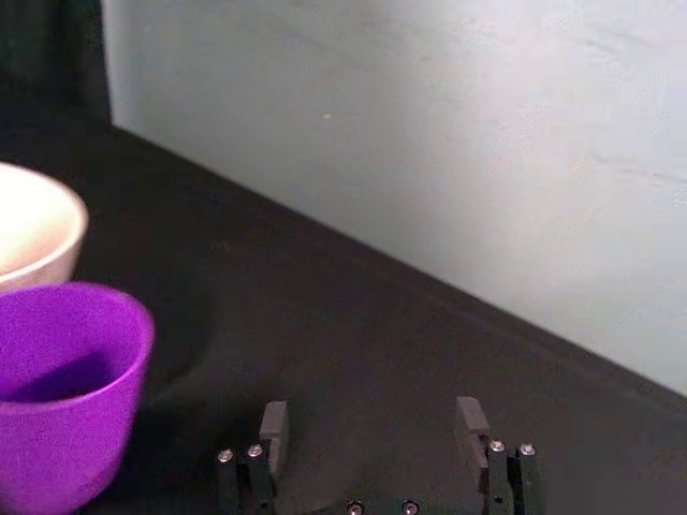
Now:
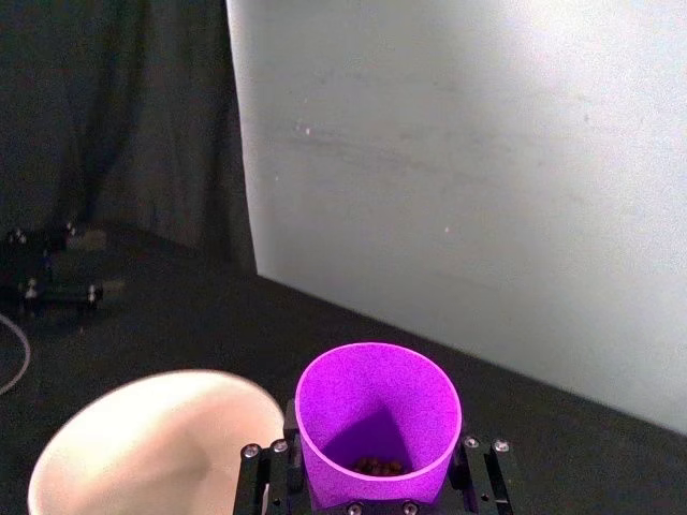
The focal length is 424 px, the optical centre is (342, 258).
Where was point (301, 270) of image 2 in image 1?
[169, 144]
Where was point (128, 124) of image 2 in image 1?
out of view
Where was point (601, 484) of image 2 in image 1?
[411, 330]
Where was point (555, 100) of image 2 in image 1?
out of view
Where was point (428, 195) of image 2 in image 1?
[313, 76]
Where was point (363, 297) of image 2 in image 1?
[234, 180]
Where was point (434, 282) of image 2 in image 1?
[307, 171]
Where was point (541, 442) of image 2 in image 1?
[369, 296]
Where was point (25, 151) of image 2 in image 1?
out of view
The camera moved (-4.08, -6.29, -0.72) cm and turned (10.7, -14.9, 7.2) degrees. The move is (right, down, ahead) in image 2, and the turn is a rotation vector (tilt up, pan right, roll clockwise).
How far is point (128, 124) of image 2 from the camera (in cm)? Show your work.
Match in image 1: out of view, so can't triangulate
Depth by eye ≈ 82.8 cm
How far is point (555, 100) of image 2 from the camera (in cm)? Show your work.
Match in image 1: out of view, so can't triangulate
Depth by eye ≈ 60.6 cm
